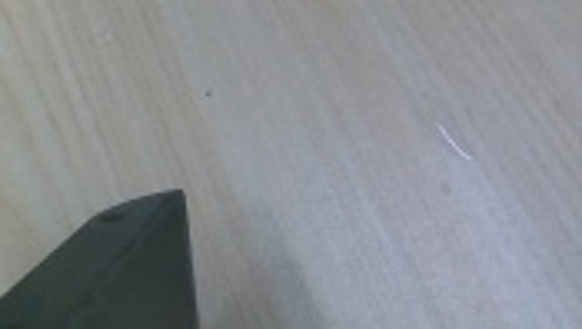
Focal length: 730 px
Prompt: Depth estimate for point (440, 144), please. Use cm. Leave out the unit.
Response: 11.6

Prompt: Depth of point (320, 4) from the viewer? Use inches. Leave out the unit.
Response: 5.4

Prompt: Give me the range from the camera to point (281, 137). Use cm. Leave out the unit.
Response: 12.2

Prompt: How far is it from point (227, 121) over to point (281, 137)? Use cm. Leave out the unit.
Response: 1.0

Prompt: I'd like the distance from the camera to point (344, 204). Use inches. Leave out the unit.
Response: 4.5

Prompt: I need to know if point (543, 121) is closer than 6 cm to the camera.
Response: No

